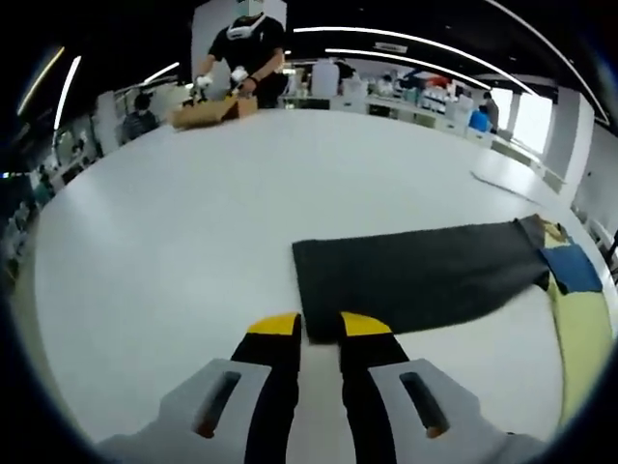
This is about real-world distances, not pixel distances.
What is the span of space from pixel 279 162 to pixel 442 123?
7.363 feet

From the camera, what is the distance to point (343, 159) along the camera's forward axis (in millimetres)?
353

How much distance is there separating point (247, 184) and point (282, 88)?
109.5 cm

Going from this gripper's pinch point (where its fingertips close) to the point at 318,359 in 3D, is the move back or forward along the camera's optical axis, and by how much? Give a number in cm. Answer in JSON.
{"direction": "back", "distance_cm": 1.9}

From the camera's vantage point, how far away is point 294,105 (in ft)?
7.406

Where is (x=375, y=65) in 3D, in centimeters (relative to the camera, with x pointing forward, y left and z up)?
(458.6, -174.5, 490.2)

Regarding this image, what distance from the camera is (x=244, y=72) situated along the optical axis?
0.831 meters

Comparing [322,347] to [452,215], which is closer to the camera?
[322,347]

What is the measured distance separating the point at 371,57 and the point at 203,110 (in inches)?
249.96

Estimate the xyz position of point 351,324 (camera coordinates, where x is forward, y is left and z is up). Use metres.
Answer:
(0.094, -0.017, -0.048)

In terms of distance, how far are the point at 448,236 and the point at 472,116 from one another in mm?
2629

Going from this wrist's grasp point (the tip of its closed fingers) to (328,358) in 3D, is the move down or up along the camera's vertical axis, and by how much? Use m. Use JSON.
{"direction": "down", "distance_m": 0.028}

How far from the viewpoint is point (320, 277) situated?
0.500 ft

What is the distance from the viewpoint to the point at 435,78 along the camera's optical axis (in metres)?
4.087

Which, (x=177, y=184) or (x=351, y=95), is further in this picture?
(x=351, y=95)

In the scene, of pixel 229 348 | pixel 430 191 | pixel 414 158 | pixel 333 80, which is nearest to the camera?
pixel 229 348

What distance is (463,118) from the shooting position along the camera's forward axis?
1676mm

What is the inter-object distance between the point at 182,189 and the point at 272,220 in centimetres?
17.9

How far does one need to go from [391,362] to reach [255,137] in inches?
21.23

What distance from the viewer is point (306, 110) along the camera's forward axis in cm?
89.0

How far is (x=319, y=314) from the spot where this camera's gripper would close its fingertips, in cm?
1.0

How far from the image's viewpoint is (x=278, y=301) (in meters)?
0.138

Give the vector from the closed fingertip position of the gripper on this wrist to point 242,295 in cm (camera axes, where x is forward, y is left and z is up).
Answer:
(1.4, 5.2, 0.1)

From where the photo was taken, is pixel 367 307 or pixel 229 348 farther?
pixel 367 307

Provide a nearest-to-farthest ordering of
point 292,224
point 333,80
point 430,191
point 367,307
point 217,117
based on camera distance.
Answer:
point 367,307
point 292,224
point 430,191
point 217,117
point 333,80

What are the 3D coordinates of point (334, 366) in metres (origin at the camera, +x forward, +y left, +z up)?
(0.101, -0.010, -0.082)

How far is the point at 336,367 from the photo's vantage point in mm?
101
